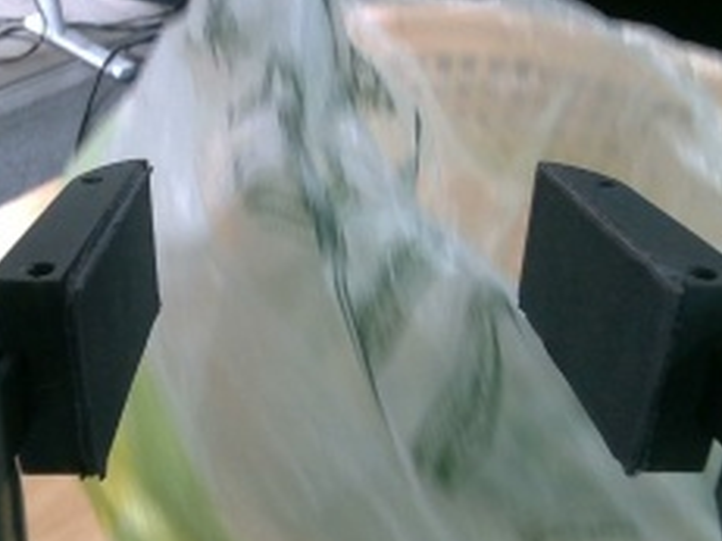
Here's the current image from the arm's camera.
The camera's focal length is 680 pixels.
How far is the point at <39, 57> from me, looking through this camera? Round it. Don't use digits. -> two hundred centimetres
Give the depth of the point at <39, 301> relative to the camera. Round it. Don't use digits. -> eight centimetres
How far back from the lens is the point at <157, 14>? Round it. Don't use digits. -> two hundred twenty-six centimetres
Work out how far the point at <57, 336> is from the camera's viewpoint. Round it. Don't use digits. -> eight centimetres
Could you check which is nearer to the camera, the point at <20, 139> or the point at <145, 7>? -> the point at <20, 139>
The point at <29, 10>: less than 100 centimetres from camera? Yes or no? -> no
